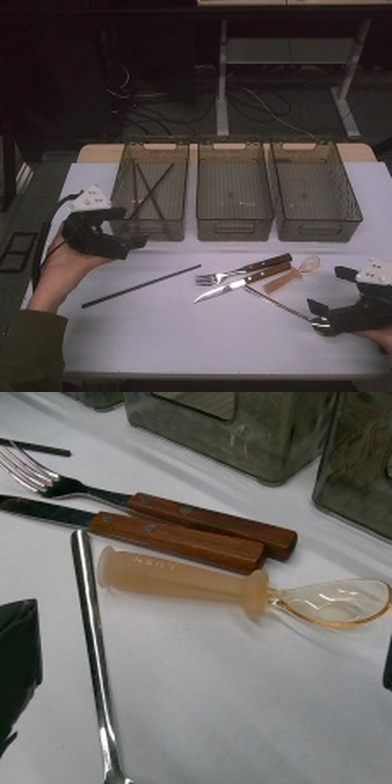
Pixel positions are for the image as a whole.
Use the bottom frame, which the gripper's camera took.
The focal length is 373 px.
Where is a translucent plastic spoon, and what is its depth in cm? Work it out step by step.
Pixel: (214, 584)
Opposite edges: (98, 573), (387, 608)
Apparent size = √((387 − 98)² + (608 − 573)²) = 291 px
Real size ≈ 13.2 cm
Depth = focal length × real size / apparent size = 373 × 13.2 / 291 = 16.9 cm
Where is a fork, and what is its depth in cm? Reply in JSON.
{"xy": [154, 509], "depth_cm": 20.9}
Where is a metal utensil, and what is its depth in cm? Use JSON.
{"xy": [93, 637], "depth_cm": 16.7}
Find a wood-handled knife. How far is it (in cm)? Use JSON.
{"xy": [137, 529], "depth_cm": 19.8}
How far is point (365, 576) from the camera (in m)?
0.177
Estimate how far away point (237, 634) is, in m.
0.161
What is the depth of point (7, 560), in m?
0.206
